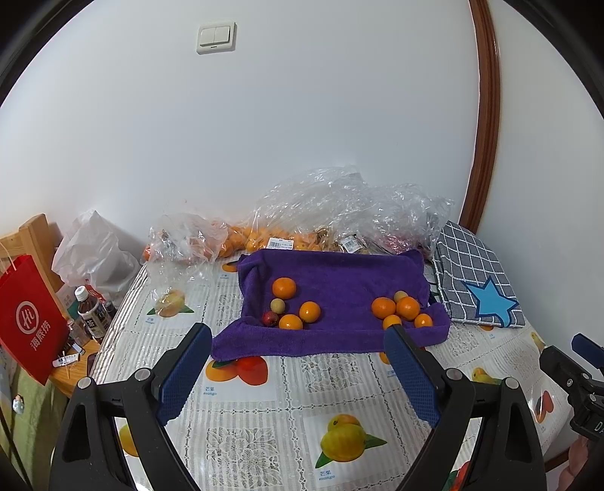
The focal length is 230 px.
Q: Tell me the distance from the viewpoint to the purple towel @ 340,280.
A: roughly 0.453 meters
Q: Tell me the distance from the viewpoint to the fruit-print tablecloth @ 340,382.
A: roughly 0.275 meters
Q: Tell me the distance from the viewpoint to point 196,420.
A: roughly 0.209 meters
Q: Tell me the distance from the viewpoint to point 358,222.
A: roughly 0.529 meters
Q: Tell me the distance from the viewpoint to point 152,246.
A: roughly 0.383 meters
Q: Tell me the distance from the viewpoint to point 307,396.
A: roughly 0.256 meters
